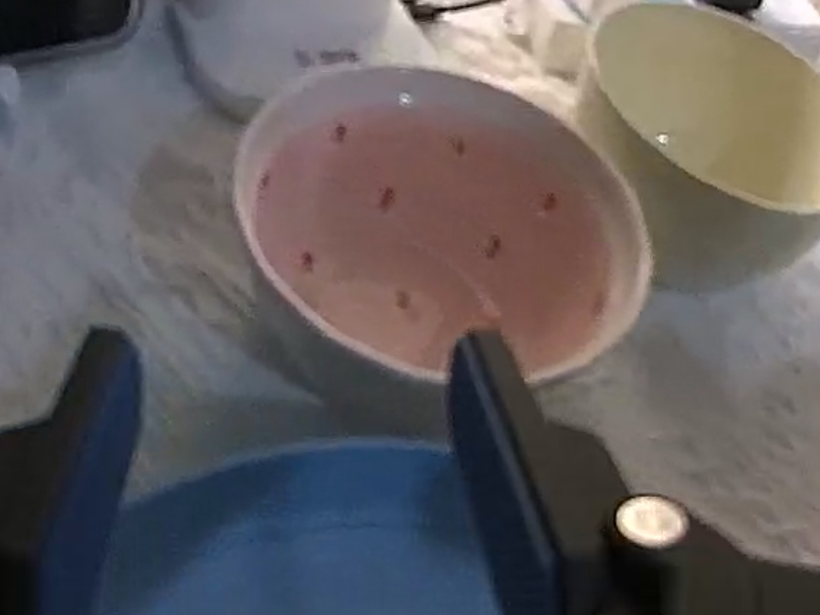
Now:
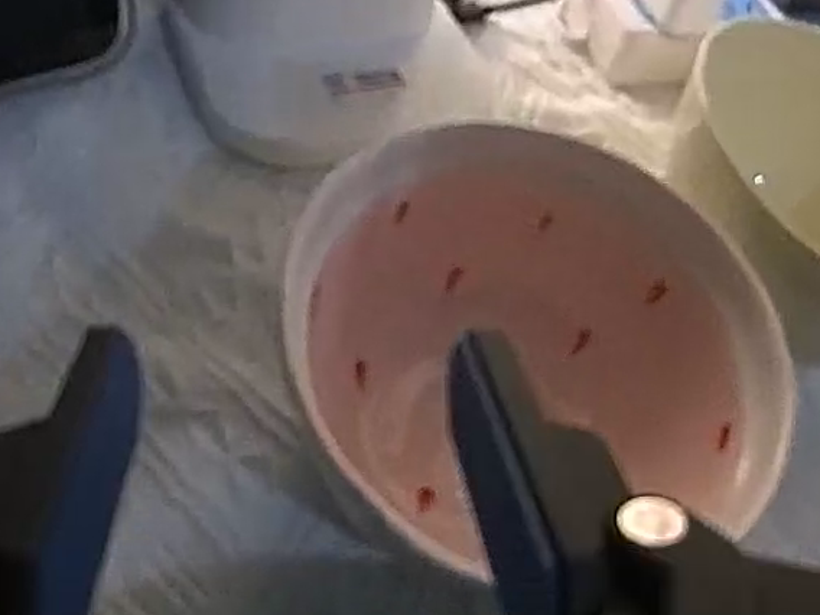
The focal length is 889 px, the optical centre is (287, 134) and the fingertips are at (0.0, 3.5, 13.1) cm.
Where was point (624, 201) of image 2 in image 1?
[524, 133]
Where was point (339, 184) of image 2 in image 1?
[282, 103]
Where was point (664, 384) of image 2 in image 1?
[556, 274]
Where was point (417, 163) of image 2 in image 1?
[353, 96]
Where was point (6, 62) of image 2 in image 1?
[41, 34]
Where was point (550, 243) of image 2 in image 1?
[465, 166]
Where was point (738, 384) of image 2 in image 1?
[609, 263]
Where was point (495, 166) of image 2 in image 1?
[418, 104]
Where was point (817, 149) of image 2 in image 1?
[720, 115]
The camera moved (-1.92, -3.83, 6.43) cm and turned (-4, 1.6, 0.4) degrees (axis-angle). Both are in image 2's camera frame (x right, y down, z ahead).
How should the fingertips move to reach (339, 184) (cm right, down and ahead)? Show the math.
Match in image 1: (282, 103)
Lens distortion: small
Corrected for the turn = (282, 103) rotated by (4, -1.6, -0.4) degrees = (257, 41)
Parallax in y = 41 - 184 = -143 px
Pixels from centre = 41 - 134 = -93 px
Depth = (focal length * move down - pixels from centre * move ahead) / parallax = (889 * (-3.83) - (-93) * 6.43) / (-143) = (-3404.87 - (-597.99)) / (-143) = -2806.88 / (-143) = 19.6 cm
Right of the camera = (x - centre x) * depth / focal length = (339 - 287) * 19.6 / 889 = 1.1 cm
Down from the camera = (y - centre y) * depth / focal length = (184 - 134) * 19.6 / 889 = 1.1 cm
From the fingertips = (right, down, depth) - fingertips = (1.1, 1.1, 19.6) - (0.0, 3.5, 13.1) = (1.1, -2.4, 6.5) cm
Between the fingers? no
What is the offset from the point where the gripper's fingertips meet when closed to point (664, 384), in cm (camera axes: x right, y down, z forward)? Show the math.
Match in image 1: (556, 274)
Lens distortion: too large to triangulate
Depth ~ 20.2 cm
Right of the camera ~ 9.5 cm
Down from the camera ~ 6.3 cm
From the fingertips = (right, down, depth) - fingertips = (9.5, 6.3, 20.2) - (0.0, 3.5, 13.1) = (9.5, 2.8, 7.1) cm
Between the fingers? no
